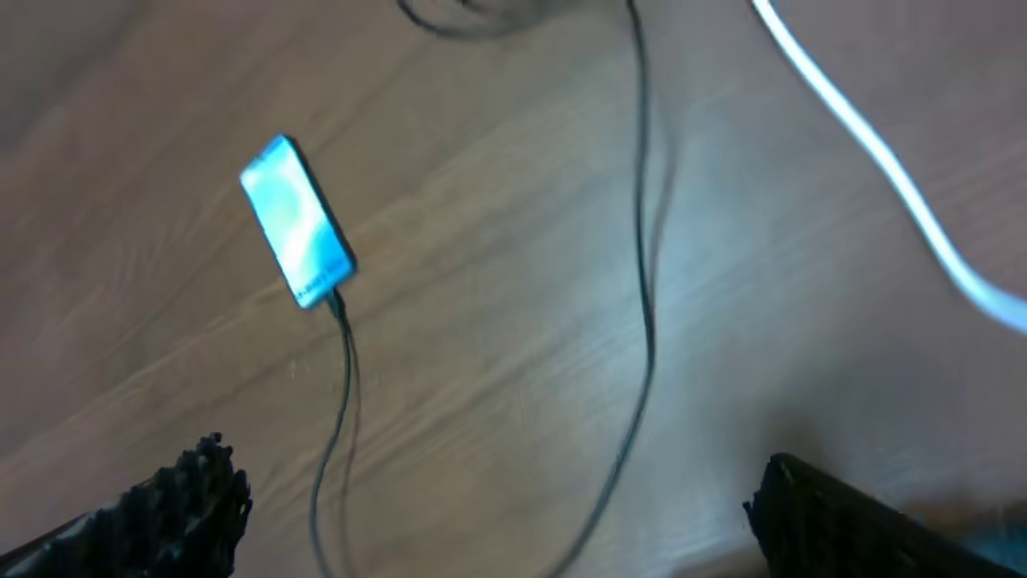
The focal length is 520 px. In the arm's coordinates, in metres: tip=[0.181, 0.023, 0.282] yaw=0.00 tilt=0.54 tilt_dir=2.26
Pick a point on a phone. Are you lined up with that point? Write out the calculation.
Phone: pixel (312, 251)
Where the gripper would land: (659, 328)
Offset right in the picture ≈ -0.311 m
Offset up in the picture ≈ 0.060 m
Picture right, in the arm's axes = (cos(yaw), sin(yaw)) = (cos(0.00), sin(0.00)) = (1.000, 0.000)
Picture up, in the arm's axes = (-sin(yaw), cos(yaw)) = (0.000, 1.000)
Move = offset right · picture right + offset up · picture up = -0.311 · (1.000, 0.000) + 0.060 · (0.000, 1.000) = (-0.311, 0.060) m
Target = tip + move = (0.181, 0.023) + (-0.311, 0.060) = (-0.130, 0.083) m
Distance to move = √((-0.311)² + 0.060²) = 0.317 m
Lined up (within 0.02 m)? 0.317 ≥ 0.02, so no
